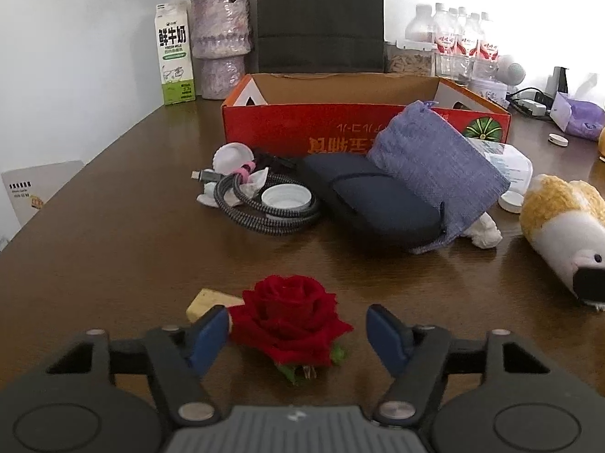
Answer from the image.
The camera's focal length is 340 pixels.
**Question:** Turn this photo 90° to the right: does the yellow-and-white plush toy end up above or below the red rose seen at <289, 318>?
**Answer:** below

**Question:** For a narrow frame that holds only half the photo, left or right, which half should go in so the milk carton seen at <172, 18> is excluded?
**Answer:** right

